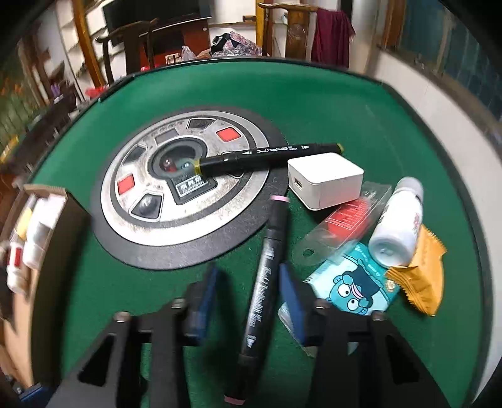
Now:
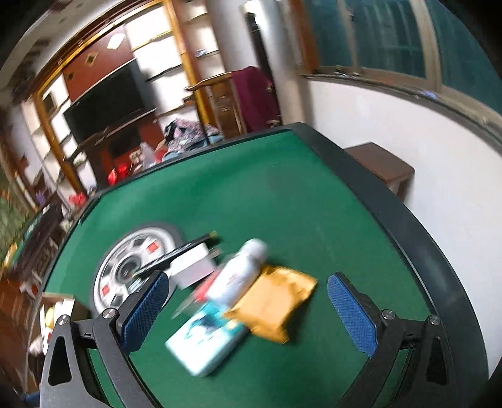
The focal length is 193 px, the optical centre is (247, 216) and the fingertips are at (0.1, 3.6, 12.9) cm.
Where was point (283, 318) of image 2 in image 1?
[440, 290]
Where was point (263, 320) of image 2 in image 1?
[432, 288]
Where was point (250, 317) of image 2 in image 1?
[424, 281]
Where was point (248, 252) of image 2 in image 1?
[414, 192]
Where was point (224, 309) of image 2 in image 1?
[395, 262]
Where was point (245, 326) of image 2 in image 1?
[401, 292]
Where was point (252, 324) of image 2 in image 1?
[415, 290]
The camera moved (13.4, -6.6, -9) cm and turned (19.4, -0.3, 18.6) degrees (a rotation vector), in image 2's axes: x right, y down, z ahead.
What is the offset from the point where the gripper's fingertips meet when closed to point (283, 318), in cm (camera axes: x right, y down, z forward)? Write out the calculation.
Match in image 1: (440, 290)
Lens distortion: too large to triangulate
Depth by eye: about 16.3 cm
Right of the camera: about 3.4 cm
Down from the camera: about 9.8 cm
From the fingertips = (right, down, depth) - fingertips = (3.4, 9.8, 16.3) - (0.1, 3.6, 12.9) = (3.3, 6.2, 3.4) cm
Is that point where the fingertips would close? no
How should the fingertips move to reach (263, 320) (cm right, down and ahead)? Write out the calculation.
Match in image 1: (432, 288)
Lens distortion: too large to triangulate
Depth by eye: about 16.2 cm
Right of the camera: about 1.5 cm
Down from the camera: about 9.9 cm
From the fingertips = (right, down, depth) - fingertips = (1.5, 9.9, 16.2) - (0.1, 3.6, 12.9) = (1.4, 6.3, 3.3) cm
Is that point where the fingertips would close? no
